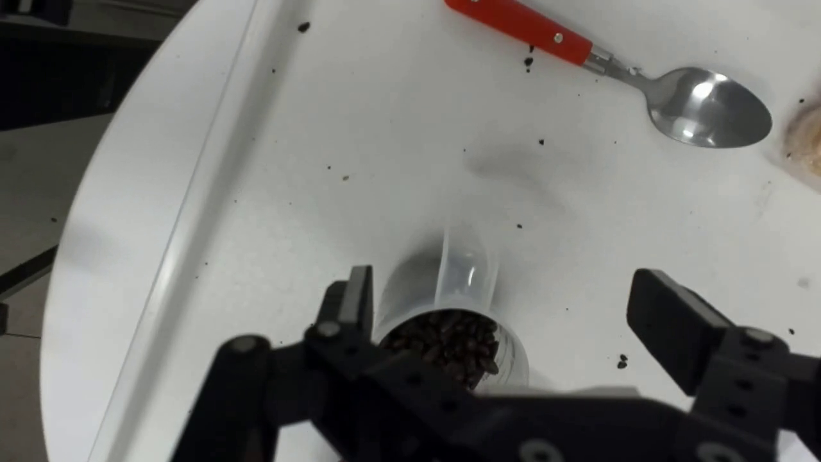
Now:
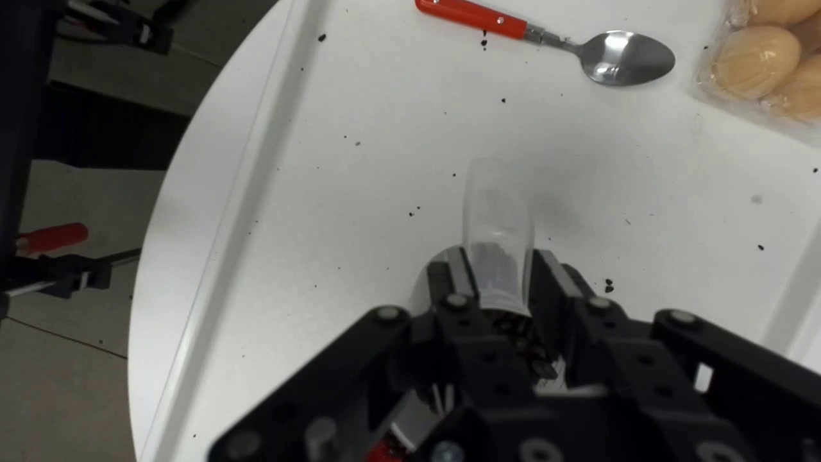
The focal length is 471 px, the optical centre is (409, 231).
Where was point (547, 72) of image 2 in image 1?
[603, 111]
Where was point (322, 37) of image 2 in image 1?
[304, 26]
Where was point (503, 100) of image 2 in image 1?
[541, 141]
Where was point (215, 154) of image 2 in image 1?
[146, 171]
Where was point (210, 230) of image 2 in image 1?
[142, 267]
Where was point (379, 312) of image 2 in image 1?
on the gripper
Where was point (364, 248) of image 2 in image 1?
hidden
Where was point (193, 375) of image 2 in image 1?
[127, 432]
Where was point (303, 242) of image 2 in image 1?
[268, 292]
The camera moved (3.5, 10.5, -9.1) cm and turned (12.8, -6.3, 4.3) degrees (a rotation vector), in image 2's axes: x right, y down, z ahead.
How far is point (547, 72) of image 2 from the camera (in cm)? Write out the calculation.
Match in image 1: (603, 111)
Lens distortion: small
With the camera's turn undone = (603, 111) rotated by (-12.8, 6.3, -4.3) degrees = (653, 199)
Shift in y = 199 − 72 = 127 px
Pixels from centre = 199 − 231 = -32 px
Depth = (focal length × move down − pixels from centre × move ahead) / shift = (471 × 10.5 − (-32) × (-9.1)) / 127 = (4945.5 − 291.2) / 127 = 4654.3 / 127 = 36.6 cm
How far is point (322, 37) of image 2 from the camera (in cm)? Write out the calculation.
Match in image 1: (304, 26)
Lens distortion: small
With the camera's turn undone = (304, 26) rotated by (-12.8, 6.3, -4.3) degrees = (352, 150)
Shift in y = 150 − 37 = 113 px
Pixels from centre = 150 − 231 = -81 px
Depth = (focal length × move down − pixels from centre × move ahead) / shift = (471 × 10.5 − (-81) × (-9.1)) / 113 = (4945.5 − 737.1) / 113 = 4208.4 / 113 = 37.2 cm
